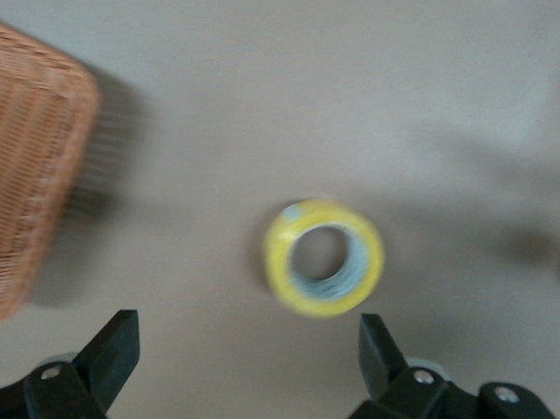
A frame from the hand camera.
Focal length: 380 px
> Report the 3D vector pointing from the gripper's fingertips to the tape. Axes: x right, y down, z forward. Units: inches.
(2.7, 1.7, 8.4)
